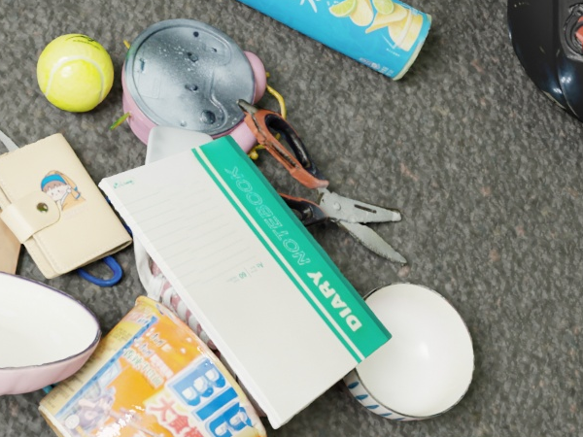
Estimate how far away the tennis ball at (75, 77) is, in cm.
76.8
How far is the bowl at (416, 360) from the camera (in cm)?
76.6
